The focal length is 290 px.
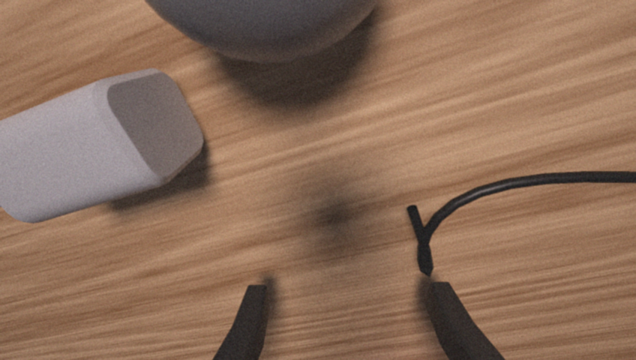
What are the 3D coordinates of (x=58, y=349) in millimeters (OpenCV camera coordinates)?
(-155, 101, 175)

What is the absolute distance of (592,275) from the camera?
12.6 cm

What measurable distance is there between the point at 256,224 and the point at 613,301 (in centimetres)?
16.4

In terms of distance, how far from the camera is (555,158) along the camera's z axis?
102 millimetres

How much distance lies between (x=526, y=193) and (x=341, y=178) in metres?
0.069

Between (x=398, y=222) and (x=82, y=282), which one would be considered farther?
(x=82, y=282)

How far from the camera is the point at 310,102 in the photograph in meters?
0.098

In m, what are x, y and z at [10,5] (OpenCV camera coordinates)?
(-0.094, -0.054, 0.090)

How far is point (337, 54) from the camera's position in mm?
91

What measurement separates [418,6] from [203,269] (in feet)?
0.442

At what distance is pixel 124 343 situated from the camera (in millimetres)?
169

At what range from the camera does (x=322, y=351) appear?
16.1 cm

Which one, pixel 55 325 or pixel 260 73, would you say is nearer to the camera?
pixel 260 73

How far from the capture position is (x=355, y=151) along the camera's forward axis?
0.346 ft

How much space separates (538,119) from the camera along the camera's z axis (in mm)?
97

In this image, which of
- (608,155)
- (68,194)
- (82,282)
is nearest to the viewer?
(68,194)

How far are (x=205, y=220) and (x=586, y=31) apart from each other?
0.474ft

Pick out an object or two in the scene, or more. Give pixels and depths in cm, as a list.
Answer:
- charger (95,145): 7.0 cm
